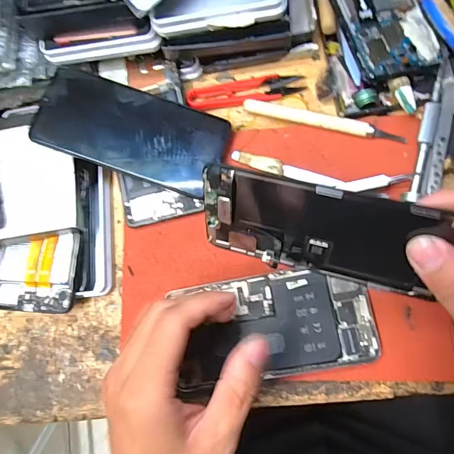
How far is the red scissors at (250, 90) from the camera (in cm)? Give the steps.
Edge pixels: (186, 98), (303, 79)
True size across the line of sight ≈ 10.4 cm
Apparent size = √((303 - 186)² + (98 - 79)²) = 119 px
Focal length ≈ 370 px
Distance from the camera = focal length × true size / apparent size = 370 × 10.4 / 119 = 32.3 cm
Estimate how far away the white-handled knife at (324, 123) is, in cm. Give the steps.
Edge pixels: (243, 106), (404, 138)
True size across the line of sight ≈ 13.4 cm
Apparent size = √((404 - 243)² + (138 - 106)²) = 164 px
Distance from the camera = focal length × true size / apparent size = 370 × 13.4 / 164 = 30.2 cm
